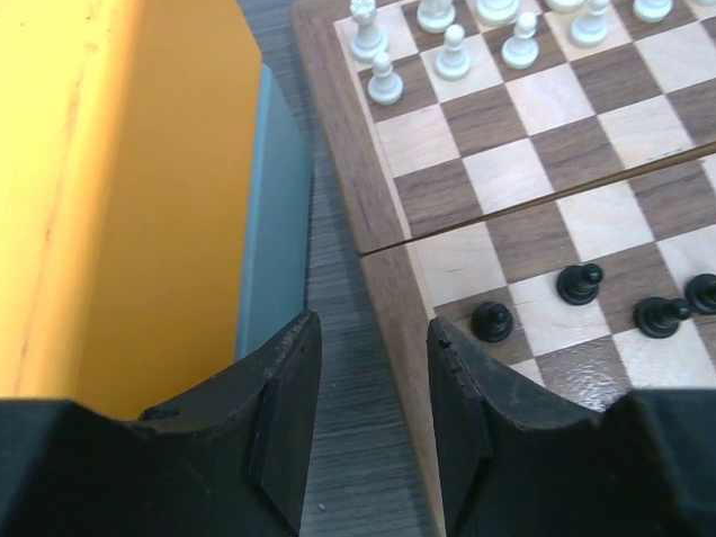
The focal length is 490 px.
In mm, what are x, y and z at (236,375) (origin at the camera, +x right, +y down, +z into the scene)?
(-23, 21, 96)

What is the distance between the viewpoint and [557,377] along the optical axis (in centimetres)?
17.7

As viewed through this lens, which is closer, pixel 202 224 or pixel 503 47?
pixel 202 224

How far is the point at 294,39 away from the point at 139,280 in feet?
0.692

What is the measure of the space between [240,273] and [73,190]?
0.071 meters

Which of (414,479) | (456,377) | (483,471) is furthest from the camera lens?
(414,479)

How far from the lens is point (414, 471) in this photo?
7.88 inches

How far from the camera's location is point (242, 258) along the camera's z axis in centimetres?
16.3

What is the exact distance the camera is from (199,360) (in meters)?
0.128

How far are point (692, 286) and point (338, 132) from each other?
0.157m

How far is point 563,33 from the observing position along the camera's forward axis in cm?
21.8

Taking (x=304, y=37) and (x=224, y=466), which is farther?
(x=304, y=37)

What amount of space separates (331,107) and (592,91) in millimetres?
116

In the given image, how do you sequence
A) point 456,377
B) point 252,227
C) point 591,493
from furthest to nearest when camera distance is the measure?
point 252,227
point 456,377
point 591,493

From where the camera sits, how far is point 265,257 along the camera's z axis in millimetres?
179

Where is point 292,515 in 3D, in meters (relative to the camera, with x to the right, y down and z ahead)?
(-0.014, 0.051, 0.101)

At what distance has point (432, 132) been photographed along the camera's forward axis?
21.3 centimetres

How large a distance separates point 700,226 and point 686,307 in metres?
0.049

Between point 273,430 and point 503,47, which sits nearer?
point 273,430

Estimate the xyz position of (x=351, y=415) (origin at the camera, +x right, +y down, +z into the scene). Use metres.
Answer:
(-0.003, 0.064, 0.210)

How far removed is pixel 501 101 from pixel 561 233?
66 mm

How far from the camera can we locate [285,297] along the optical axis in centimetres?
20.1

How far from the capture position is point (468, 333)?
18.7cm
